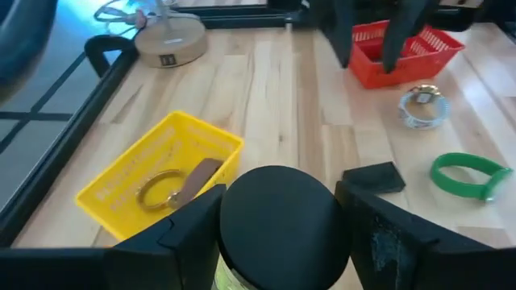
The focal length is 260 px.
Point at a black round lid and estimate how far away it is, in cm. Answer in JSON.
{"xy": [285, 241], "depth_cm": 8.3}
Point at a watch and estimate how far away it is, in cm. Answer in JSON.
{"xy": [470, 190], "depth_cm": 27.4}
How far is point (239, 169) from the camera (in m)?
0.340
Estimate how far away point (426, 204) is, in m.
0.292
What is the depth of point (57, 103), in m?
1.822
